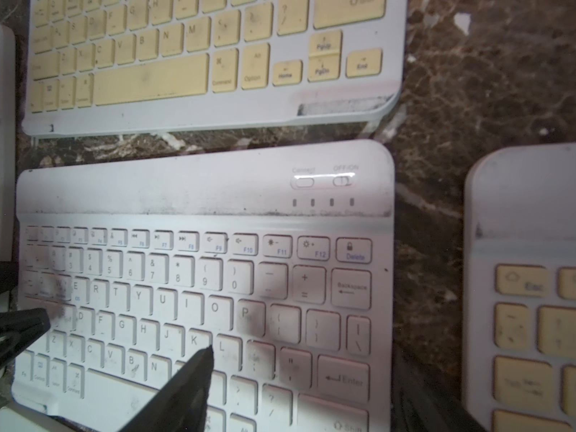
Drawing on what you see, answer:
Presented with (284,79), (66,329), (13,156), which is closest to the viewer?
(284,79)

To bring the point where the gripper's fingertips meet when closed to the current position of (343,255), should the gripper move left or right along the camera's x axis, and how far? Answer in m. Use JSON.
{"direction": "right", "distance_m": 0.017}

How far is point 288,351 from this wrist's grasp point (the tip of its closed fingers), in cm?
0.9

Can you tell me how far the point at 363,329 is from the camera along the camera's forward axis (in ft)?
0.30

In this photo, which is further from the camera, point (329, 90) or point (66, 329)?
point (66, 329)

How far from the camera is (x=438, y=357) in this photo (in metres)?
0.09

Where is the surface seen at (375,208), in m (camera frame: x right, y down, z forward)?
(0.034, -0.003, 0.092)

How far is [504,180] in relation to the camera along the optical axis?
7.6 cm

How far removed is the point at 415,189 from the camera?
0.304ft

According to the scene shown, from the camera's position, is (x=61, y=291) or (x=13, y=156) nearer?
(x=61, y=291)

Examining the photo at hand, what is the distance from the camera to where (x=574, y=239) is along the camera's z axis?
0.234ft

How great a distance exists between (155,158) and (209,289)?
77mm

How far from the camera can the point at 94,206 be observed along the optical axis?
0.499ft

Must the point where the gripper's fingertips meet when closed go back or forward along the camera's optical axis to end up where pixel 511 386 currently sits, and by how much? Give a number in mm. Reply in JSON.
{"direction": "back", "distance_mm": 17}

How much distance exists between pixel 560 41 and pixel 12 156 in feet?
1.02

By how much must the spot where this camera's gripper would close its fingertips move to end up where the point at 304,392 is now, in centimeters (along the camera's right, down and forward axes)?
(0.1, 1.6, 0.5)

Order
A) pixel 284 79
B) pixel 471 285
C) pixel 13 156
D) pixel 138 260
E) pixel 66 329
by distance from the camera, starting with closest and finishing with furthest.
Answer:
pixel 471 285
pixel 284 79
pixel 138 260
pixel 66 329
pixel 13 156

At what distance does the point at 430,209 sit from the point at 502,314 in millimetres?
40

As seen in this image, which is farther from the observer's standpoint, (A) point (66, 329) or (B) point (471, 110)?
(A) point (66, 329)

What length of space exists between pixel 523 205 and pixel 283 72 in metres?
0.10

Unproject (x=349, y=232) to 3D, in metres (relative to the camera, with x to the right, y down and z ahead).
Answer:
(0.025, 0.006, 0.095)

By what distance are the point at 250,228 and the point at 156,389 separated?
9.8 cm

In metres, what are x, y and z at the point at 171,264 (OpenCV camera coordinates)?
(-0.059, 0.023, 0.127)

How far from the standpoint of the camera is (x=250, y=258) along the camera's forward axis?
0.11 m

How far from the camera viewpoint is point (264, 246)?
0.352 feet

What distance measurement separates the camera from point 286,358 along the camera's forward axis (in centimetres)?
10.1

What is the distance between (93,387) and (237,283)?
11.9cm
